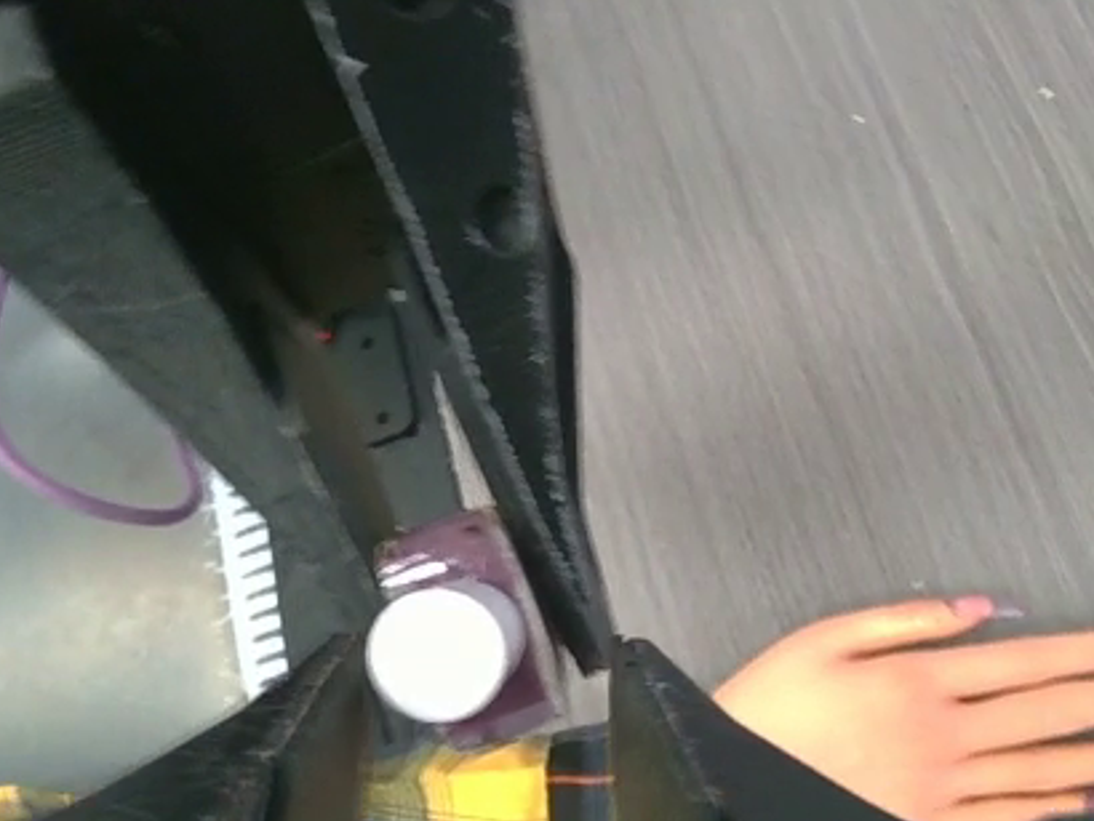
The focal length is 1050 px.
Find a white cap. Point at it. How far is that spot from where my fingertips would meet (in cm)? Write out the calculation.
Where the fingertips would meet: at (485, 655), depth ≈ 14.9 cm
White cap: at (444, 643), depth ≈ 12.0 cm
Ahead = object depth - fingertip depth = 12.0 - 14.9 = -2.9 cm
Right of the fingertips ≈ -0.4 cm
Down from the fingertips ≈ -0.5 cm
Distance = √(ahead² + right² + down²) = √((-2.9)² + (-0.4)² + (-0.5)²) = 3.0 cm
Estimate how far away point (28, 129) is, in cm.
10.7
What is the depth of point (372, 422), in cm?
49.9
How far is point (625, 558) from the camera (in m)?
0.446
